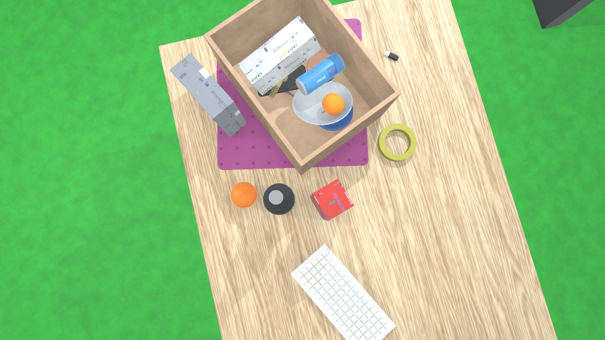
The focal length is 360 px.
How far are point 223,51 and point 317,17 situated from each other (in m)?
0.273

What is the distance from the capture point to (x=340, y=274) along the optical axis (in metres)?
1.010

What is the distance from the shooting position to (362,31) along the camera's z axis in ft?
3.638

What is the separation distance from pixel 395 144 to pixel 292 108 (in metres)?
0.327

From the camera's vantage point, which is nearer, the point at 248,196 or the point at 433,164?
the point at 248,196

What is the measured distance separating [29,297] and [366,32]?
1869mm

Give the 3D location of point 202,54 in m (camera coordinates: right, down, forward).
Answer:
(-0.306, -0.351, 1.095)

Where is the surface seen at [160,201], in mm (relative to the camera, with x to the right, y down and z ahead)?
(-681, 151, 1720)

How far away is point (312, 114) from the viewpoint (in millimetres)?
1010

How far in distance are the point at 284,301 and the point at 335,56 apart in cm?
69.3

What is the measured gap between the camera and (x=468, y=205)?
1.052 meters

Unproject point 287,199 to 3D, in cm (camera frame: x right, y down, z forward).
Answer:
(-3.4, 6.8, 82.8)

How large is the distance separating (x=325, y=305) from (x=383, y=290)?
0.174 m

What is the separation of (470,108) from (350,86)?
14.56 inches

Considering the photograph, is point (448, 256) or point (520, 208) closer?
point (448, 256)

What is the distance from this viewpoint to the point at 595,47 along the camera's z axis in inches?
72.05

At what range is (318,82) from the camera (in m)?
0.948

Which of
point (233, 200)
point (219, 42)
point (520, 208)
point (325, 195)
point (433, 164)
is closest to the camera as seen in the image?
point (325, 195)

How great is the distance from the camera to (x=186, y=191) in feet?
5.665

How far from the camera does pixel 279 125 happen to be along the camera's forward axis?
3.510ft

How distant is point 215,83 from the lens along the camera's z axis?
86.2cm

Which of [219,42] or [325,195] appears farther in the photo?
[219,42]

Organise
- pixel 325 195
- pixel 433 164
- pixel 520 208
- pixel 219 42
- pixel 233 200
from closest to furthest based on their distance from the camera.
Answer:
pixel 325 195 < pixel 219 42 < pixel 233 200 < pixel 433 164 < pixel 520 208
